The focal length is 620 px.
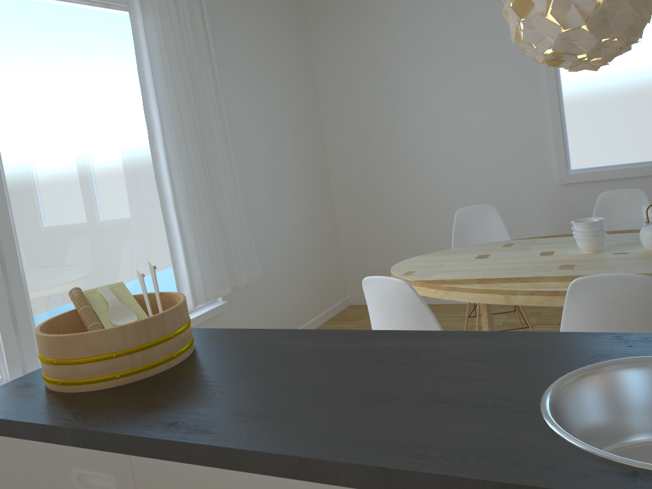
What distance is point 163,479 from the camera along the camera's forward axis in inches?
45.7

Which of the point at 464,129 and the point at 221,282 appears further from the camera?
the point at 464,129

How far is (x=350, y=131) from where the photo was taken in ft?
17.0

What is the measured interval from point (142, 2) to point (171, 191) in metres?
1.09

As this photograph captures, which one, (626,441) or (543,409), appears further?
(626,441)

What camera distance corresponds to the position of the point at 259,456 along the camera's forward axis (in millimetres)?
1040

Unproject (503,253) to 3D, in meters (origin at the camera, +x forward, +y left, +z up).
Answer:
(3.28, -0.94, -0.04)

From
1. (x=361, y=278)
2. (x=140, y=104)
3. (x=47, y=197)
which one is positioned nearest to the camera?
(x=47, y=197)

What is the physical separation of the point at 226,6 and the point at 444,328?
2759mm

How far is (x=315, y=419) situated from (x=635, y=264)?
206cm

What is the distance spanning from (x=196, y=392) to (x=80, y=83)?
2426 mm

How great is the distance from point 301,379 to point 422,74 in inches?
154

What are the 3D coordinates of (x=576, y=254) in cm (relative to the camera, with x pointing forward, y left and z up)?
(300, -121, -5)

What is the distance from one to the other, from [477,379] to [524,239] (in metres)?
2.52

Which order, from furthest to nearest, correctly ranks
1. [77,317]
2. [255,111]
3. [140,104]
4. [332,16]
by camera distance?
[332,16] > [255,111] > [140,104] > [77,317]

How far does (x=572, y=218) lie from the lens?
4510 millimetres

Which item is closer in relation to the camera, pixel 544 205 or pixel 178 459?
pixel 178 459

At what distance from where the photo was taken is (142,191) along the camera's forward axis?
357cm

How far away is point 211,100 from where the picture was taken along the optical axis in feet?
12.8

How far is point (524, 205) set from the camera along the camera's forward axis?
4.65 m

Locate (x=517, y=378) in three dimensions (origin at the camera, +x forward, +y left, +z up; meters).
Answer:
(1.16, -0.35, -0.25)

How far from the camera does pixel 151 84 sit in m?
3.45

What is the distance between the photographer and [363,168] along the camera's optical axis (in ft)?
17.1
